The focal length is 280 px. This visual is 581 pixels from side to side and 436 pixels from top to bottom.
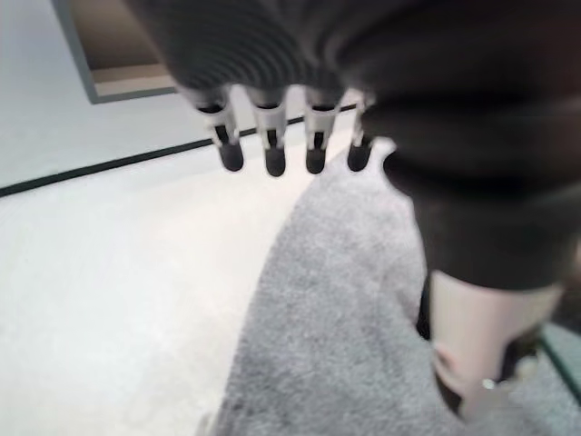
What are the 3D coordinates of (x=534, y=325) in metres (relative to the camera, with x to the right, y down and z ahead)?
(0.051, 0.020, 0.061)

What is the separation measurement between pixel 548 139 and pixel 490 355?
0.051 meters

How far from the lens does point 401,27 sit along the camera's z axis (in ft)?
0.143

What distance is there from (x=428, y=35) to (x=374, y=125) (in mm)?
20

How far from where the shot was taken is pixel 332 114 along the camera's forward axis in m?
0.129

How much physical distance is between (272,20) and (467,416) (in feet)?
0.371

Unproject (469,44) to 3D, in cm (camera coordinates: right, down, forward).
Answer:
(2.8, -3.0, 4.5)

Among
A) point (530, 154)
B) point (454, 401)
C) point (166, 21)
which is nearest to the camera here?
point (530, 154)

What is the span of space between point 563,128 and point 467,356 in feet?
0.173

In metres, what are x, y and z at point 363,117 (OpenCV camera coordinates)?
(0.016, -0.027, 0.067)

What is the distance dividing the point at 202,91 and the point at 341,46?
0.052 metres

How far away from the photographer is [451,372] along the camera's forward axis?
0.076 m

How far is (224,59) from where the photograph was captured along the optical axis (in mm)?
71

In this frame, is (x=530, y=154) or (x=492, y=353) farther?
(x=492, y=353)

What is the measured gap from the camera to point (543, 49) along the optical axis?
0.142 feet

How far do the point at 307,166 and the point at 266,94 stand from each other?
6.8 cm

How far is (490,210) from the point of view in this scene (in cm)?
4.2

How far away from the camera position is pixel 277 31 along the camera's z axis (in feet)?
0.196

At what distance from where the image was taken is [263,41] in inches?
2.51

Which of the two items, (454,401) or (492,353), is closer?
(492,353)

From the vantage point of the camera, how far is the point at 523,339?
0.205 ft

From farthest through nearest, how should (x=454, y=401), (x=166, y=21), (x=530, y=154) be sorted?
(x=454, y=401)
(x=166, y=21)
(x=530, y=154)
